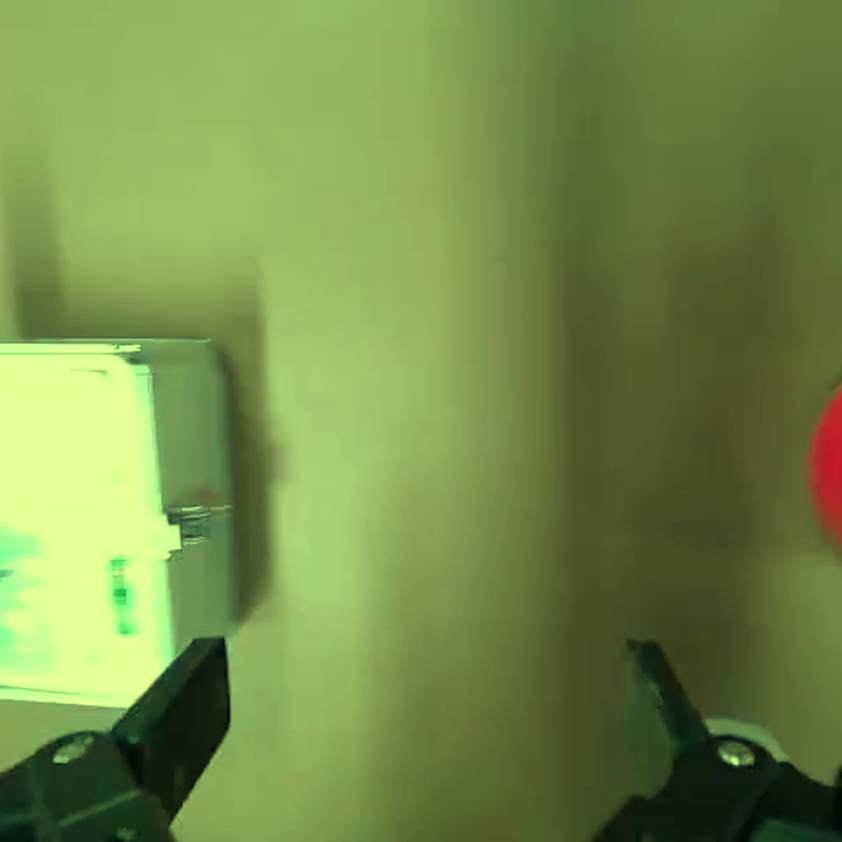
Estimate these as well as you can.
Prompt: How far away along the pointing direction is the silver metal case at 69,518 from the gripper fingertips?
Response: 12.4 in

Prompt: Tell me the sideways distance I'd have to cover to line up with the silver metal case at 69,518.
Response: 11.0 in to the left

